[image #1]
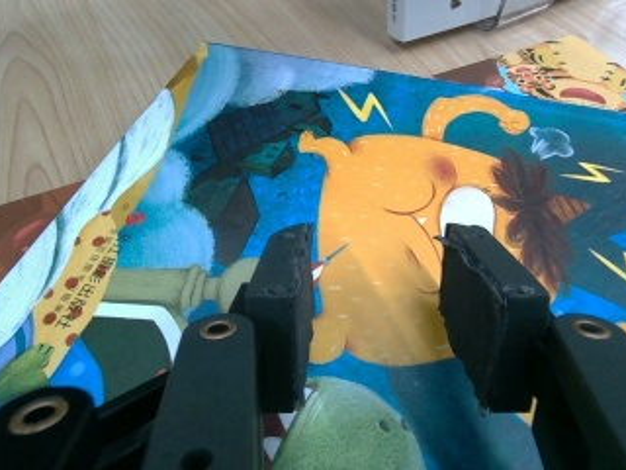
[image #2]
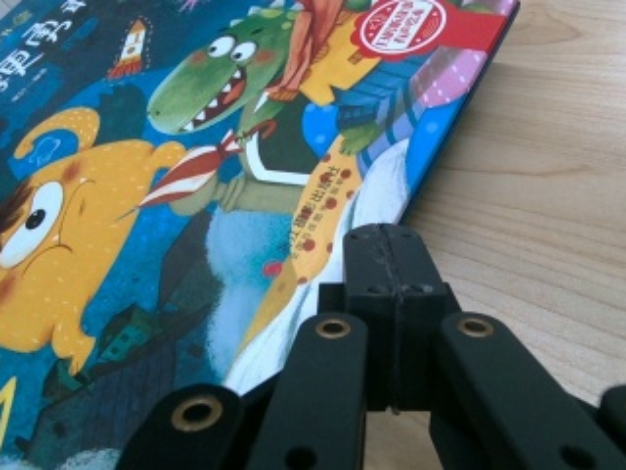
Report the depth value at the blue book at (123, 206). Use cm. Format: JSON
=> {"answer_cm": 12.8}
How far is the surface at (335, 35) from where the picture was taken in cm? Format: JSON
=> {"answer_cm": 14.9}
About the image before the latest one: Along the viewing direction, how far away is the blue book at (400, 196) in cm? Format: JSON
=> {"answer_cm": 13.0}
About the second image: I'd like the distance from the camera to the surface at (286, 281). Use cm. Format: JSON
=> {"answer_cm": 9.3}
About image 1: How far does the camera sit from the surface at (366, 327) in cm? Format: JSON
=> {"answer_cm": 10.6}
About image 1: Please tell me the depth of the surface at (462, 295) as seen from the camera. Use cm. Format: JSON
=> {"answer_cm": 8.0}
